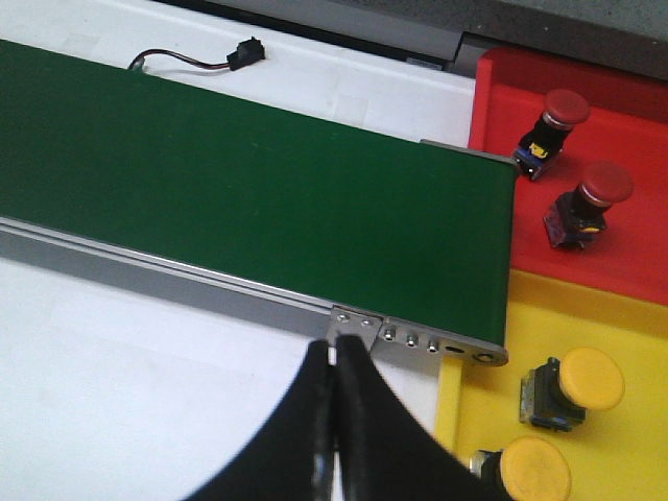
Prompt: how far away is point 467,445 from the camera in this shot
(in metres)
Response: About 0.352 metres from the camera.

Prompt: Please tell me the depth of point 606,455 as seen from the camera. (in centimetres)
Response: Approximately 35.7 centimetres.

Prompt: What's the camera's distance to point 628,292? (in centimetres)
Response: That's 38.8 centimetres.

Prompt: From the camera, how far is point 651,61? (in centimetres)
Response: Maybe 47.4 centimetres.

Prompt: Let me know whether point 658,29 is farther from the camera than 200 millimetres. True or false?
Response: True

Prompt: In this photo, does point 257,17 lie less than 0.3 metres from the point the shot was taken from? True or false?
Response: False

